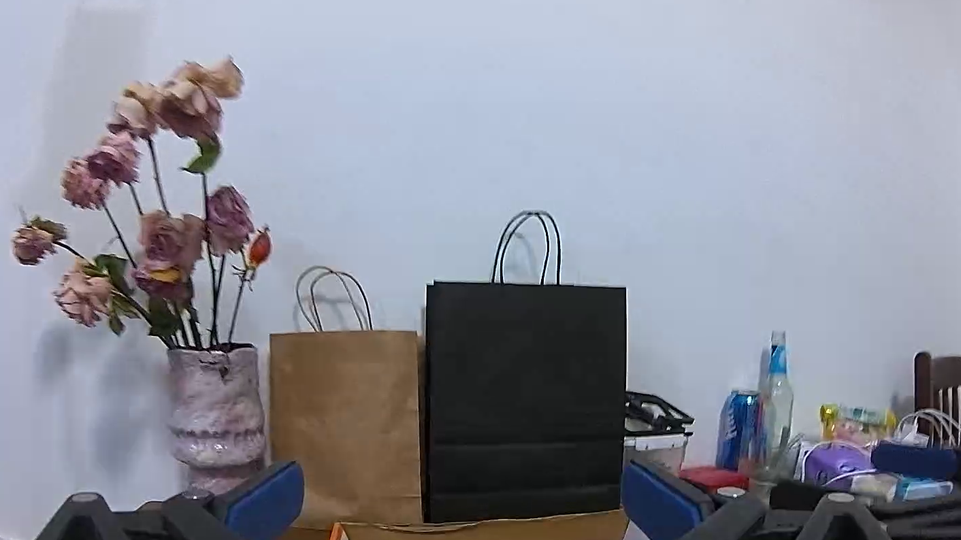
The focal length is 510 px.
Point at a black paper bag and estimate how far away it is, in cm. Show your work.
Pixel: (525, 402)
Edges: (420, 392), (625, 384)
Apparent span = √((625 - 420)² + (392 - 384)²) = 205 px
Real span ≈ 26.6 cm
Depth = focal length × real span / apparent span = 510 × 26.6 / 205 = 66.2 cm
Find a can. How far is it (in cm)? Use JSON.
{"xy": [740, 429], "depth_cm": 74.3}
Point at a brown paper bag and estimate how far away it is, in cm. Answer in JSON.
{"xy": [345, 426], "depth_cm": 64.4}
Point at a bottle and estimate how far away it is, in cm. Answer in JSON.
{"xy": [777, 409], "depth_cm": 74.6}
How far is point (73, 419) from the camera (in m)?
0.65
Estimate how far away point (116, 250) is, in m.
0.65
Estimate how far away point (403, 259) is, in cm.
71.2
